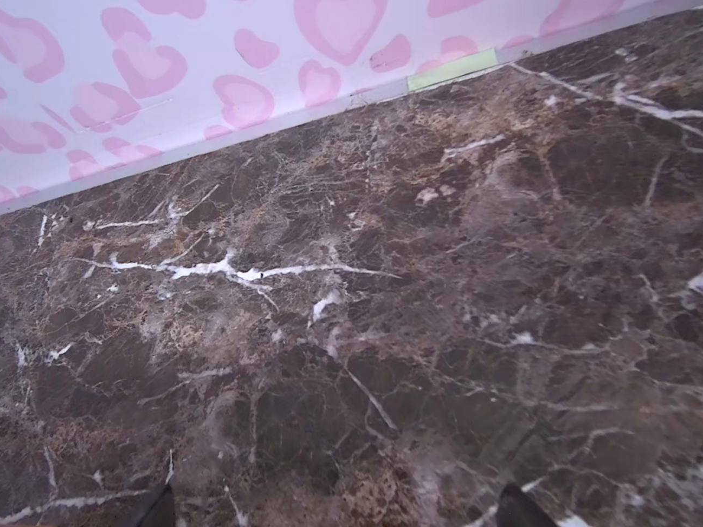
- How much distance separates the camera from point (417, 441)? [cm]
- around 21.5 cm
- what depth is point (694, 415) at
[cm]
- around 18.8 cm
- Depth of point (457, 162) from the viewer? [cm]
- around 27.5 cm
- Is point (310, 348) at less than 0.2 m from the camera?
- no
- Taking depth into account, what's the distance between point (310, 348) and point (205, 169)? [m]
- around 0.206 m
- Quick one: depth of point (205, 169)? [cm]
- around 34.9 cm
